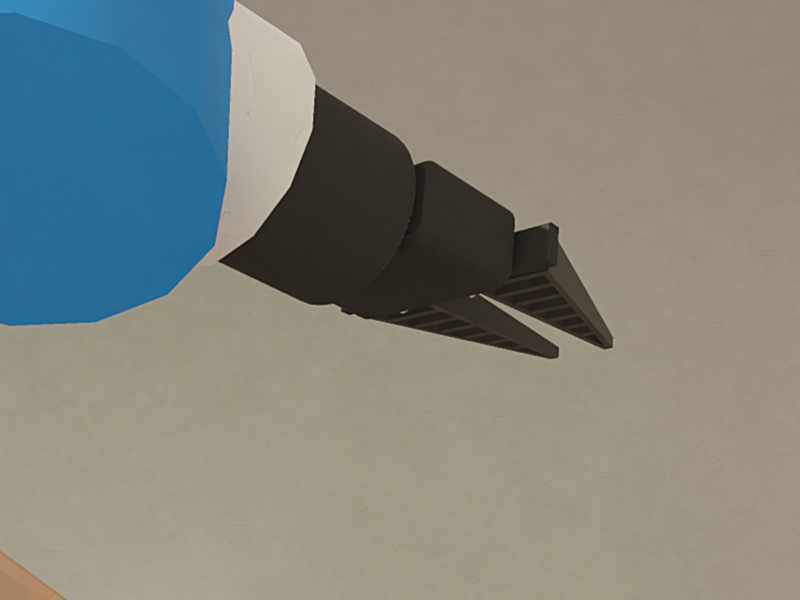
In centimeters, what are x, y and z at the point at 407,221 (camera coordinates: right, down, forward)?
(0.3, -2.6, 42.7)

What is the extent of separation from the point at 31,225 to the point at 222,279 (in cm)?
181.6

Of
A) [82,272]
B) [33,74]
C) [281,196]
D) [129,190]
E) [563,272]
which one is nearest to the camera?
[33,74]

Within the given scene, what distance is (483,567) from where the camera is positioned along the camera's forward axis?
1.785 metres

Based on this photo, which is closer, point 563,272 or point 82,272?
point 82,272

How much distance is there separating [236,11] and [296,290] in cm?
9.8

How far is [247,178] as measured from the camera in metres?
0.374

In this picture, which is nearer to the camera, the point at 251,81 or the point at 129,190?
the point at 129,190

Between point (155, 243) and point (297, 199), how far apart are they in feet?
0.209

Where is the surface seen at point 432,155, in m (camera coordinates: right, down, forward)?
(0.060, -0.268, 2.362)

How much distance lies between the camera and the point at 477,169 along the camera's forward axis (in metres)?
2.339

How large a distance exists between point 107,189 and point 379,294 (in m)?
0.162

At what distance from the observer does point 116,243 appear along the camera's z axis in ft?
1.130

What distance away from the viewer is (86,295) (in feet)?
1.177

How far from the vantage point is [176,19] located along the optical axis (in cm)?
32.5

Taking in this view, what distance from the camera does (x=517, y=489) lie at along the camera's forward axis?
1.873 meters

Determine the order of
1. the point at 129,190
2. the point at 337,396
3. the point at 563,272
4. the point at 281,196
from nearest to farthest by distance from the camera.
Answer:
the point at 129,190, the point at 281,196, the point at 563,272, the point at 337,396

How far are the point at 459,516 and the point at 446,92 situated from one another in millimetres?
967

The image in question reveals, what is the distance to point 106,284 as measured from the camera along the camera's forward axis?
0.356m

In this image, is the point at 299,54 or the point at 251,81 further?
the point at 299,54

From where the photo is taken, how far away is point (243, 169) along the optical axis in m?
0.371

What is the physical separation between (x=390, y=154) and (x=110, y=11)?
14.1 cm

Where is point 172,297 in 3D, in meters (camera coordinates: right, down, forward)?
(-0.378, -0.004, 2.113)
